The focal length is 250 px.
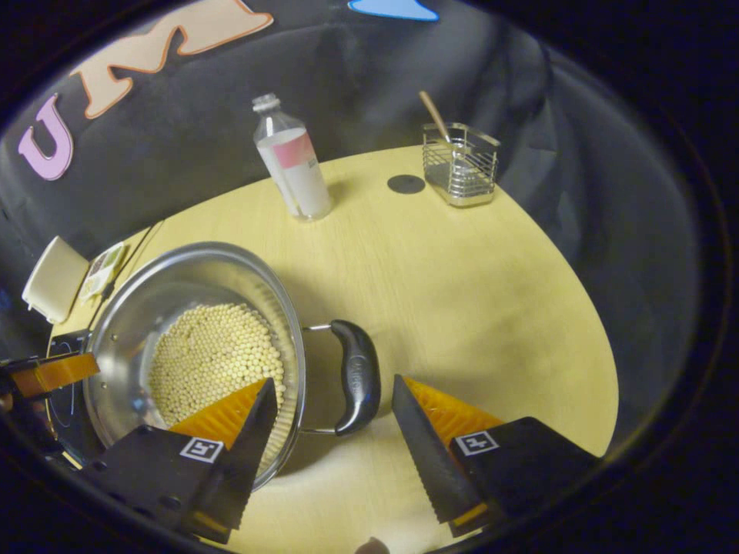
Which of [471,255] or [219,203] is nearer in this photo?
[471,255]

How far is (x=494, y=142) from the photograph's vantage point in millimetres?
234

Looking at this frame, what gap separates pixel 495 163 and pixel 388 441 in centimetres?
35.2

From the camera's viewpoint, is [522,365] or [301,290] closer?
[522,365]

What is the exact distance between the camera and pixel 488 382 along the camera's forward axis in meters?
0.177

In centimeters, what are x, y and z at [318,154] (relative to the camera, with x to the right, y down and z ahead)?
(-8.9, -27.2, 41.9)

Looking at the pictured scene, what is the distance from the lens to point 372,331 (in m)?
0.221

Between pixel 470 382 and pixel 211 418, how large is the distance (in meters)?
0.190

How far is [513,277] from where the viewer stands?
237 mm

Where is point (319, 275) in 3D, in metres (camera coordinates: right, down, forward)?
(-0.054, -0.002, 0.267)

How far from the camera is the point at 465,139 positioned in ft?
0.943

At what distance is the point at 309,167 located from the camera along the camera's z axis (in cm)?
26.8

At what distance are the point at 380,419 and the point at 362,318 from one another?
107 mm

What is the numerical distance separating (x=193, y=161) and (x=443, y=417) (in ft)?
1.792

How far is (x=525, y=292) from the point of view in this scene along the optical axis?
0.736ft

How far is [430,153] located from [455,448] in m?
0.375

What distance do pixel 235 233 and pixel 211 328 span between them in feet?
0.608

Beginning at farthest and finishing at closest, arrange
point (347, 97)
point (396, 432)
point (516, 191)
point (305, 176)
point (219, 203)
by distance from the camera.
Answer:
point (516, 191) → point (219, 203) → point (347, 97) → point (305, 176) → point (396, 432)

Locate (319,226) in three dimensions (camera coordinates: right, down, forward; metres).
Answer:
(-0.066, -0.077, 0.318)

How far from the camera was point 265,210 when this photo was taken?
0.361 m

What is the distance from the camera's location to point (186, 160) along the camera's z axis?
12.84 inches

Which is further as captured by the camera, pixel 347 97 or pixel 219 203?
pixel 219 203

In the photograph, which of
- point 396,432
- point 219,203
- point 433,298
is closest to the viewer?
point 396,432
